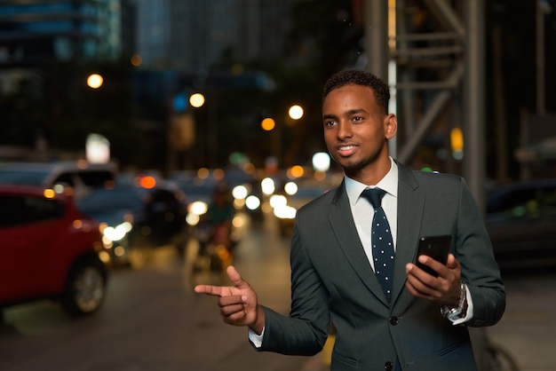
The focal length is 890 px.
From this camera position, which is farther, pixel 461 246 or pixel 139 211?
pixel 139 211

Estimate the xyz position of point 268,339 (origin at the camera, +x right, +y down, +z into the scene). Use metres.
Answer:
(-0.03, 0.51, 2.96)

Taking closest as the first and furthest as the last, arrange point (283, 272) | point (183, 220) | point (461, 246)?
point (461, 246) < point (283, 272) < point (183, 220)

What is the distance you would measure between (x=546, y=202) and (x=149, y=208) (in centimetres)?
798

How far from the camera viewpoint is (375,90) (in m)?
3.02

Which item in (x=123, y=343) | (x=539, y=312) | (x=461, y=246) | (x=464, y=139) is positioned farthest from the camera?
(x=539, y=312)

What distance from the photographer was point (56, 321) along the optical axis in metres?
11.4

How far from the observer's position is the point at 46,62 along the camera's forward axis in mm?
60750

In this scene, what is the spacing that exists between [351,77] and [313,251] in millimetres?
605

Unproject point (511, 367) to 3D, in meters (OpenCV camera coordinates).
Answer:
(1.98, 1.54, 7.55)

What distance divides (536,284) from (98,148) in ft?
96.5

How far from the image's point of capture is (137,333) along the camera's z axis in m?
10.4

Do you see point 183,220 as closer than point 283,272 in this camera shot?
No

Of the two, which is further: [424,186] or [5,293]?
[5,293]

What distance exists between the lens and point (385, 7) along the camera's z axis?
7.05 m

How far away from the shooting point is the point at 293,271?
10.3ft

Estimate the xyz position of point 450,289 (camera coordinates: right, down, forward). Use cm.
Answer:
(49, 30, 254)

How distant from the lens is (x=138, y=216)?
17875 mm

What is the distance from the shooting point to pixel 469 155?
24.1 feet

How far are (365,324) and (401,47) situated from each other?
7.55m

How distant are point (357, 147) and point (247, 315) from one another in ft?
2.17

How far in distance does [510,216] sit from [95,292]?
749cm

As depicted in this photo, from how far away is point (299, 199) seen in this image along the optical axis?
2497 centimetres
